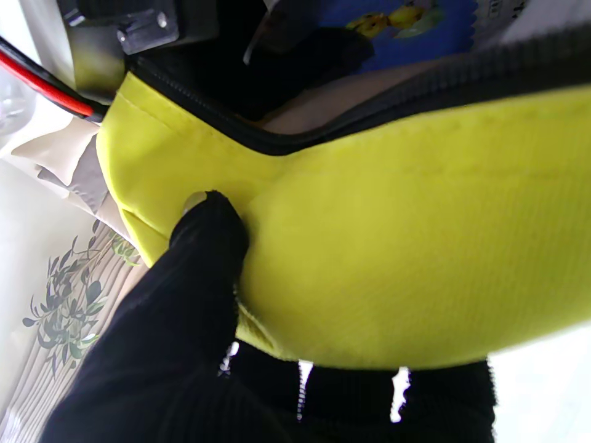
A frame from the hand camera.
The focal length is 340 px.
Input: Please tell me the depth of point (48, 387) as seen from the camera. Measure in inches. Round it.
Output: 27 inches
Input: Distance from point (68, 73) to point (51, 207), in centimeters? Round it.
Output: 87 centimeters
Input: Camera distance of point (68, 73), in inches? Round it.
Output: 4 inches
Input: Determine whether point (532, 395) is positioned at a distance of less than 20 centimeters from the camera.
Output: no
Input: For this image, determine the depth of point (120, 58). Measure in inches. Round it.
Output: 5 inches
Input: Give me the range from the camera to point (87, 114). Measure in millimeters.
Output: 120 millimeters
